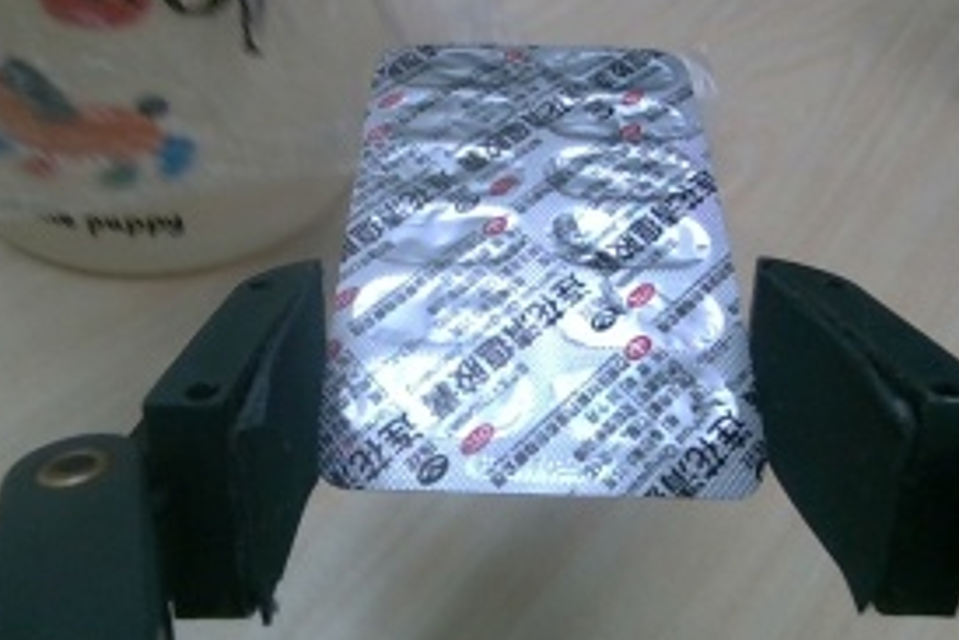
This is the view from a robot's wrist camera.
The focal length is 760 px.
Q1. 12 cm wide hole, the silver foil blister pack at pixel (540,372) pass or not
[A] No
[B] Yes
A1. B

